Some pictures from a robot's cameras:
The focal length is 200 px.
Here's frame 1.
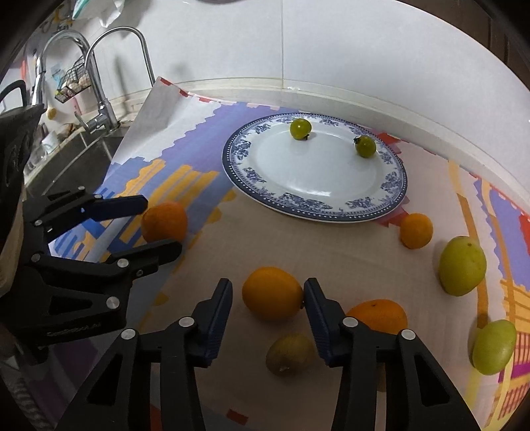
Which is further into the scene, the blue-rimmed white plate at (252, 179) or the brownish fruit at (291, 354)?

the blue-rimmed white plate

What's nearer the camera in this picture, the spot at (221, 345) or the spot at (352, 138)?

the spot at (221, 345)

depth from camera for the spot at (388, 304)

roughly 9.4 cm

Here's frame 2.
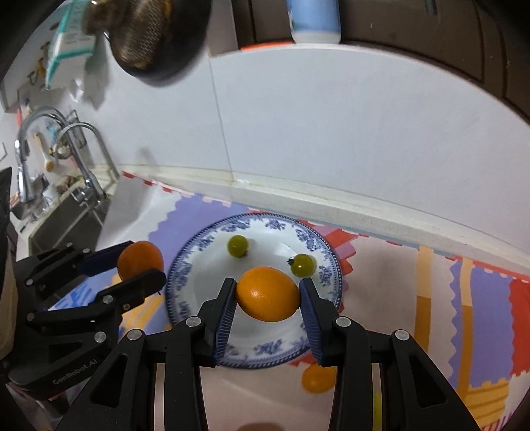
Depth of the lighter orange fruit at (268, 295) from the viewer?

roughly 9.8 cm

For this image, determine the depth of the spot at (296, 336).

roughly 18.3 cm

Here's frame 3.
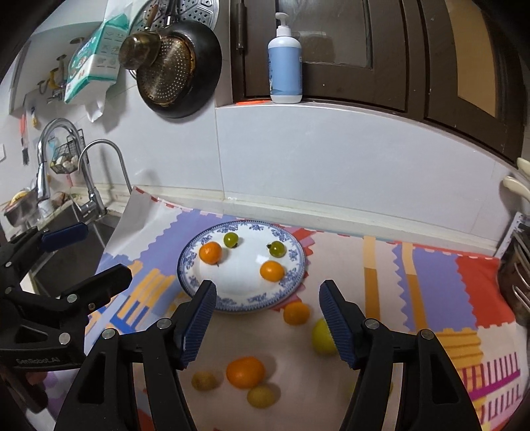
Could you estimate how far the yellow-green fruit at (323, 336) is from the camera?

roughly 19.6 cm

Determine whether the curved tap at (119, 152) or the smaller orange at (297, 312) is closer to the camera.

the smaller orange

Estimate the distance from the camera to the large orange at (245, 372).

roughly 16.7 cm

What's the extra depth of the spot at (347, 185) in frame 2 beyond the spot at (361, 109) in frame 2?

roughly 7.7 cm

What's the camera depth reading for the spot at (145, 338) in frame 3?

roughly 6.1 cm

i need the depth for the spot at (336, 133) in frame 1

roughly 25.8 cm

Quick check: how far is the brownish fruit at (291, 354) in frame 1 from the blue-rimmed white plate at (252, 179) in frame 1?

roughly 15.0 cm

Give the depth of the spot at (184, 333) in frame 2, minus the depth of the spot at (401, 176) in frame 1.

-12.7 cm

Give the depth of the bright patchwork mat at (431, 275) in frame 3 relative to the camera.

roughly 28.8 cm

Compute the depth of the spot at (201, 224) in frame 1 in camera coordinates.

roughly 17.3 cm

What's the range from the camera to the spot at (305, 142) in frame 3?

roughly 33.0 cm

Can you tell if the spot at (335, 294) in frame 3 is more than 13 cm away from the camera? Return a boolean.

false

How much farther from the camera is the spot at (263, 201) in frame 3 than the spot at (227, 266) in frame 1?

27.6 cm

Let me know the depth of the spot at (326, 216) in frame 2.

roughly 28.1 cm

